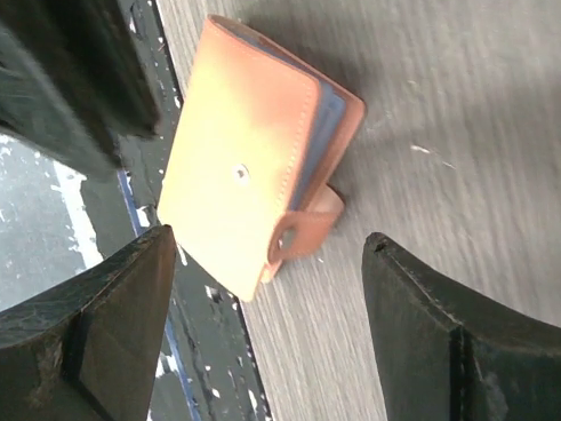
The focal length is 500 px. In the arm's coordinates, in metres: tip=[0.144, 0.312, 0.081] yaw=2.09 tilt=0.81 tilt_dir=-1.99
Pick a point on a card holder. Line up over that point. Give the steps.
Card holder: at (250, 206)
Spot straight below the gripper: (359, 188)
Gap right in the picture ~ -0.035 m
Gap up in the picture ~ -0.005 m
Picture right, in the arm's axes = (cos(yaw), sin(yaw)) = (cos(2.09), sin(2.09)) = (-0.496, 0.868)
Picture up, in the arm's axes = (-sin(yaw), cos(yaw)) = (-0.868, -0.496)
Move = gap right * picture right + gap up * picture up = -0.035 * (-0.496, 0.868) + (-0.005) * (-0.868, -0.496) = (0.022, -0.028) m
New position = tip + move = (0.144, 0.312) + (0.022, -0.028) = (0.166, 0.284) m
Length of the move = sqrt(0.022**2 + (-0.028)**2) = 0.036 m
Lined up before the move (within 0.02 m)? 0.036 >= 0.02, so no
